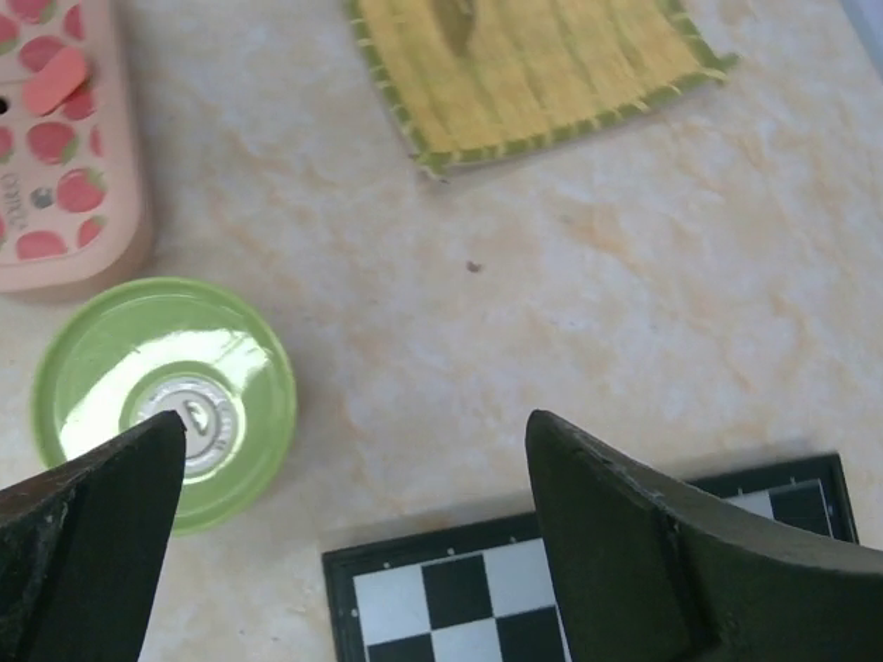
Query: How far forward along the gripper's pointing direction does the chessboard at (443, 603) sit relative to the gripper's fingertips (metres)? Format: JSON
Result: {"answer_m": 0.02}
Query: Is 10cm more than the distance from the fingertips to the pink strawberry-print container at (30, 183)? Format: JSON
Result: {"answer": false}
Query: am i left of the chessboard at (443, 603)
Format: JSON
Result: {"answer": true}
